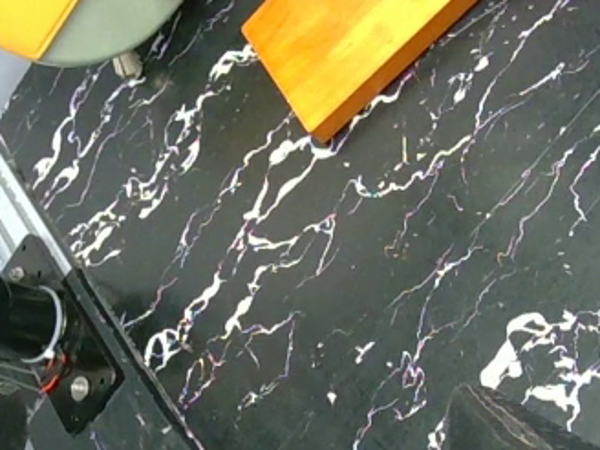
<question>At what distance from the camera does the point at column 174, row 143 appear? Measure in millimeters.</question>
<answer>582</answer>
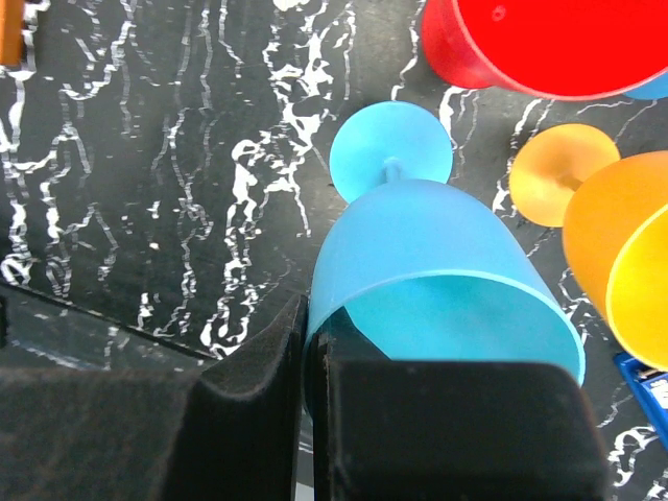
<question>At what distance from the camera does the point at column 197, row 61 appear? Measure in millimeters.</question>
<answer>296</answer>
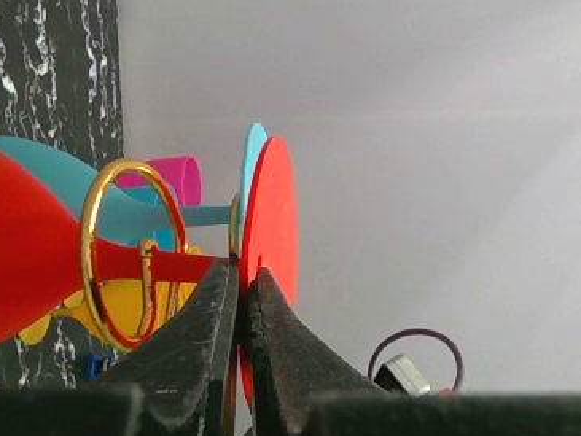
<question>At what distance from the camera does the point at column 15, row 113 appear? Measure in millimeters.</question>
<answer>664</answer>
